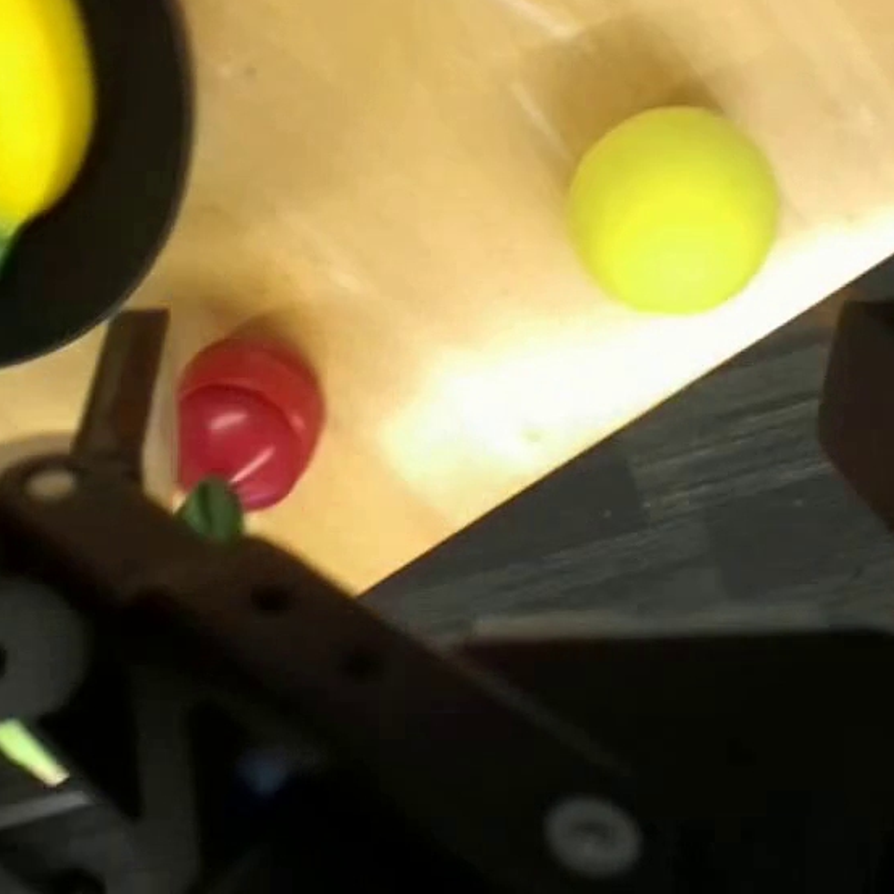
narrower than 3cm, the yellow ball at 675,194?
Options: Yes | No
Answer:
No
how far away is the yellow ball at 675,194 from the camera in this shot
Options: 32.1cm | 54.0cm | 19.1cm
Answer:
32.1cm
